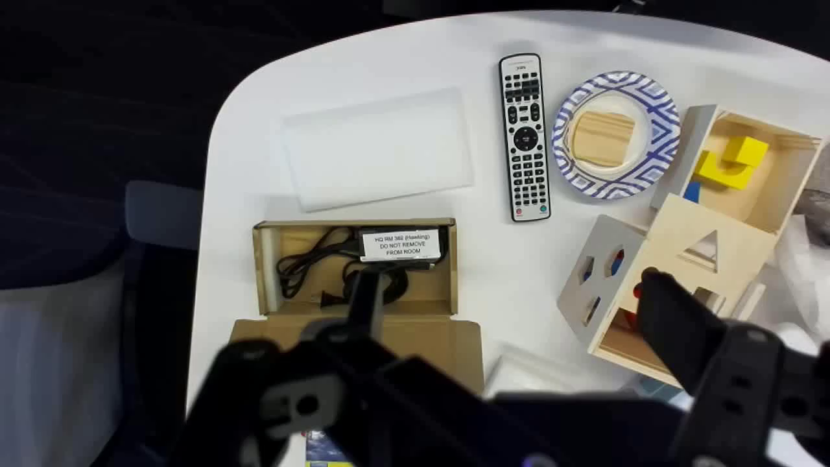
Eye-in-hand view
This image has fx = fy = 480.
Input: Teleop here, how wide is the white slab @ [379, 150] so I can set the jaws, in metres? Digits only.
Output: 0.127
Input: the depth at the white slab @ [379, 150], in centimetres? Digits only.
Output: 62.1
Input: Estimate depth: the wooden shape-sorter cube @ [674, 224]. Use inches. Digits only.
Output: 19.6
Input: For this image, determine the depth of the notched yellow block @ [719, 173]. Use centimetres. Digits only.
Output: 58.0
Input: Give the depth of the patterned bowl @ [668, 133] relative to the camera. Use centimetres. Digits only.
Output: 57.1
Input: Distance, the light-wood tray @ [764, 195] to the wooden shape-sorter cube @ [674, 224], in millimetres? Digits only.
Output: 206
